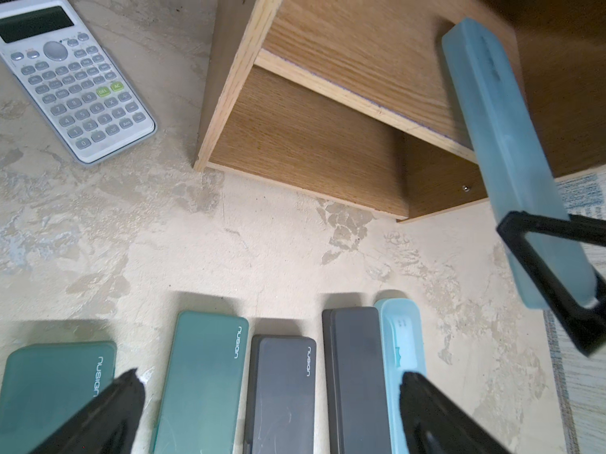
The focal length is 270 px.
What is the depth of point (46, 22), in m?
0.249
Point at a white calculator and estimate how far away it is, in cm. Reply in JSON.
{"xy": [76, 85], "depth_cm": 24.7}
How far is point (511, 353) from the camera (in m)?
0.470
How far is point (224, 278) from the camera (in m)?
0.287
